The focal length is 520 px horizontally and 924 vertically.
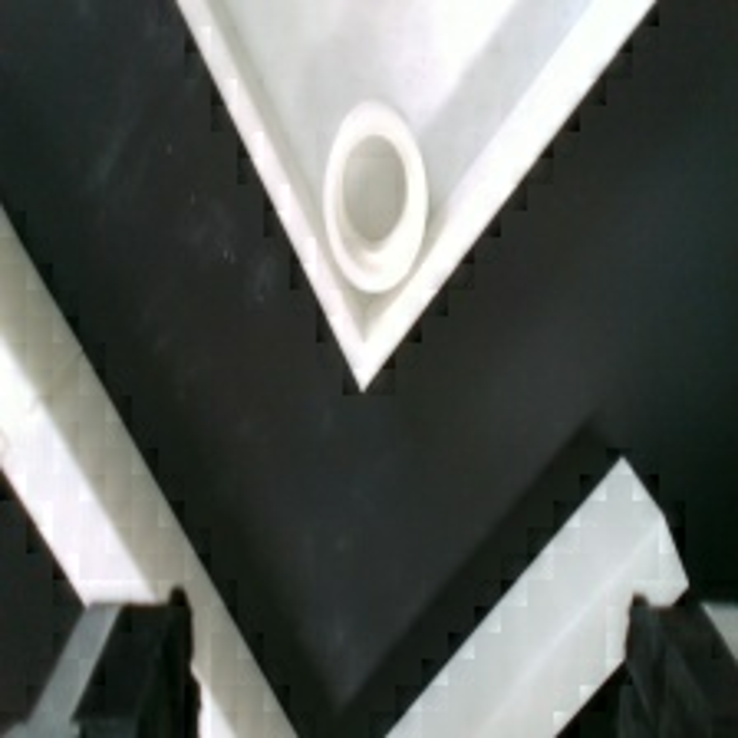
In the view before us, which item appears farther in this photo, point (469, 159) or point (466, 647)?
point (466, 647)

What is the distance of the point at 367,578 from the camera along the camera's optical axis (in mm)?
214

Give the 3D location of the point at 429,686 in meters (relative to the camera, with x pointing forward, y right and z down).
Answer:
(0.216, 0.023, 0.076)

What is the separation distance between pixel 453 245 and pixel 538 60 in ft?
0.175

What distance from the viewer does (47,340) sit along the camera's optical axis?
0.184 m

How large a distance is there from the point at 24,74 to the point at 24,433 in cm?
6.9

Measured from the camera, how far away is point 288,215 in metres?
0.158

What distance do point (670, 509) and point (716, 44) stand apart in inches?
4.01

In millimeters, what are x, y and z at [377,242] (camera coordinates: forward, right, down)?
(186, 1, -24)

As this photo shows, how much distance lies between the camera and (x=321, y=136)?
183 mm

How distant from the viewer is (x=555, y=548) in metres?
0.208

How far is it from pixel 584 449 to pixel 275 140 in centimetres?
13.7

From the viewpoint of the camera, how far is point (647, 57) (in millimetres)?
185

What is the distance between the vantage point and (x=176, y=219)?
187 millimetres

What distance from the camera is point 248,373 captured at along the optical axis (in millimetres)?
197

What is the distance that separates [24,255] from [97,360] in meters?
0.031

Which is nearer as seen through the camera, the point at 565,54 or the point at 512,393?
the point at 565,54

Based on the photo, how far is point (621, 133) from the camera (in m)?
0.189

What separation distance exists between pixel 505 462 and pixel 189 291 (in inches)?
5.00

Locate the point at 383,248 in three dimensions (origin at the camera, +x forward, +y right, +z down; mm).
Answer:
(177, 3, -22)

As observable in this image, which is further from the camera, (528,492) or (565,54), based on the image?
(528,492)
